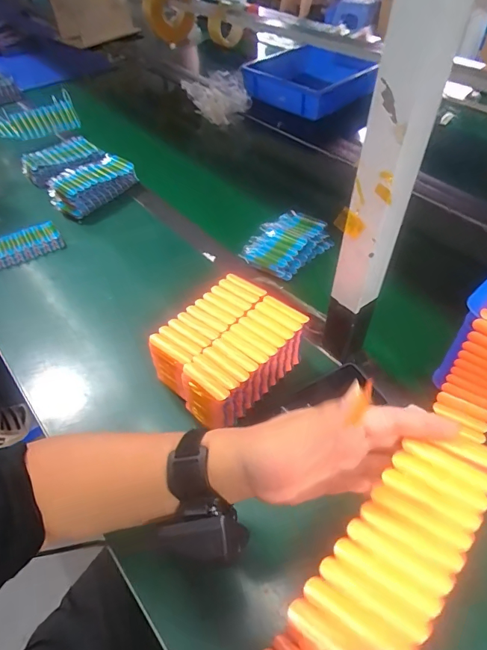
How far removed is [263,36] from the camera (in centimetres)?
166.3

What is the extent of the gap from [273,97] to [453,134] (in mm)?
481

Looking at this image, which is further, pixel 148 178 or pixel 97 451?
pixel 148 178

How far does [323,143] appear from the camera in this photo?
3.617 feet

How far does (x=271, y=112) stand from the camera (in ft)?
3.55

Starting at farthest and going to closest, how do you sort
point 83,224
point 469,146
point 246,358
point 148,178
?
point 148,178 > point 469,146 > point 83,224 > point 246,358

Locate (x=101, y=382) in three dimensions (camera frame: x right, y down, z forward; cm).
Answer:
(-28.7, 11.7, 84.8)

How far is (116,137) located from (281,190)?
1.571 ft

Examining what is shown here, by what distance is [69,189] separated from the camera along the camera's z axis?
0.78 m

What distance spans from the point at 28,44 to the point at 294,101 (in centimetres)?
92.6

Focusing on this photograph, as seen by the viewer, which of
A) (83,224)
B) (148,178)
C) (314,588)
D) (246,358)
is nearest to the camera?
(314,588)

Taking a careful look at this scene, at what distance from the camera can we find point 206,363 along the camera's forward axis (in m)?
0.47

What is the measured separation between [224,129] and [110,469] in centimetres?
98.5

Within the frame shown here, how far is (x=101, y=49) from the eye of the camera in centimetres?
154.1

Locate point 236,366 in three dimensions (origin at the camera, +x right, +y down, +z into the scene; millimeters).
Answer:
(-8, 46, 461)

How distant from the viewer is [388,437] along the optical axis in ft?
1.03

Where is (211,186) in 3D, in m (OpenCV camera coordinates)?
(-0.099, -0.421, 1.270)

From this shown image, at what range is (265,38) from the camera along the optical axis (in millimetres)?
1675

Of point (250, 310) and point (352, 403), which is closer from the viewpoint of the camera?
point (352, 403)

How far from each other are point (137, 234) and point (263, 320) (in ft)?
1.27

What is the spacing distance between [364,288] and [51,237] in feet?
1.86

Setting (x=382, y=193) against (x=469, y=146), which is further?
(x=469, y=146)

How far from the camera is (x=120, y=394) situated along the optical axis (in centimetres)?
85.8
